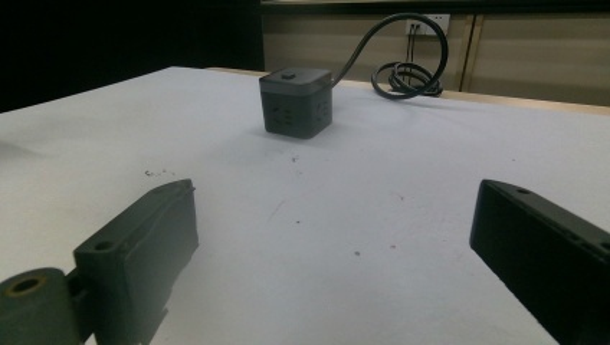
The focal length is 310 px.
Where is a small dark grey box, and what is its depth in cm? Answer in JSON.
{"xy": [295, 88], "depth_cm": 29.4}
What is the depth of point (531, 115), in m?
0.334
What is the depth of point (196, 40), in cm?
106.2
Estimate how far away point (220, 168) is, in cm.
27.7
